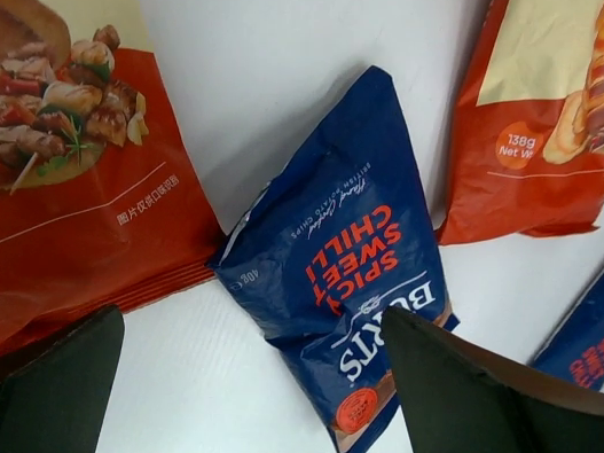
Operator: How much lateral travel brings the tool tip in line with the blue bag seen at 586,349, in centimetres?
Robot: 32.0 cm to the right, approximately.
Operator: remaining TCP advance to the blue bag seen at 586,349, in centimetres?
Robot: 13.6 cm along the approach axis.
